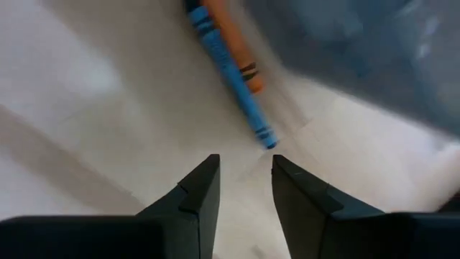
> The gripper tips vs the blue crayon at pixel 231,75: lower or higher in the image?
lower
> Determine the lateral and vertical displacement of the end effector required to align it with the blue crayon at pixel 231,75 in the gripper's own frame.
0.9 centimeters left, 3.9 centimeters up
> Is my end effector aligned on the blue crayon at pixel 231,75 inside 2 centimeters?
no
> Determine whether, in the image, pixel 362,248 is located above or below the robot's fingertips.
below
